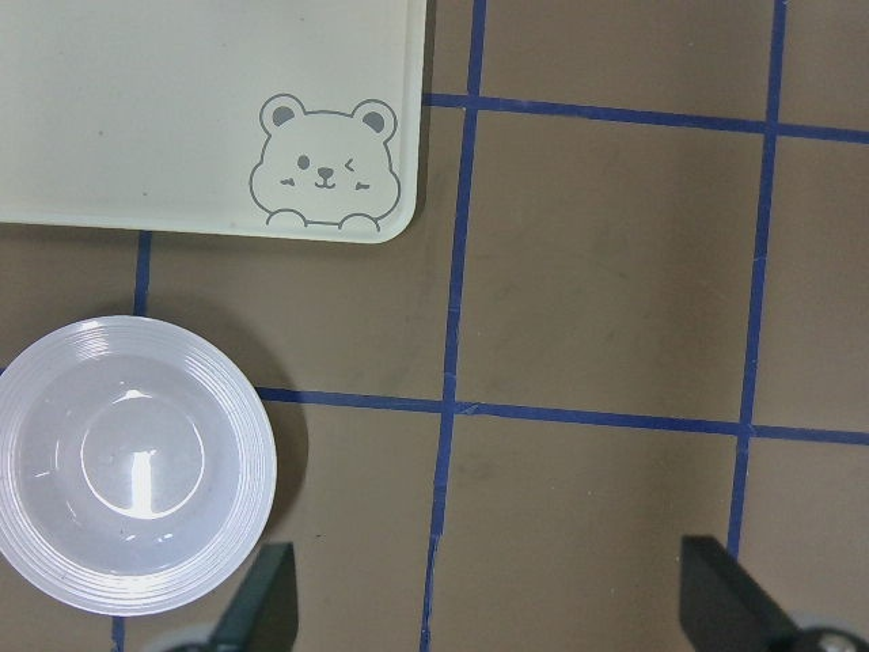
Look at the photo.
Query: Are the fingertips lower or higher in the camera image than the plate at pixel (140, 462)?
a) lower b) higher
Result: a
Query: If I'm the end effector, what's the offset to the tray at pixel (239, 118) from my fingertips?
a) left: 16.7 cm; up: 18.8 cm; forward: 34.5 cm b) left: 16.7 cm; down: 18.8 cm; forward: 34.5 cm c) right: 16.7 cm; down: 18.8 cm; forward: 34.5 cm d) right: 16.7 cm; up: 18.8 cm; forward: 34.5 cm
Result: a
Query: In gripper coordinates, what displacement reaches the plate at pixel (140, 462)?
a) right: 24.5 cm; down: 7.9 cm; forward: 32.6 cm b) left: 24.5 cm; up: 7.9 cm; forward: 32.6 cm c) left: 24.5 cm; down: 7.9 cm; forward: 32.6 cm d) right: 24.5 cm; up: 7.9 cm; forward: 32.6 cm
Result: c
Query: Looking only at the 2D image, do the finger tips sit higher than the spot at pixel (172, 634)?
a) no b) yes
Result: b
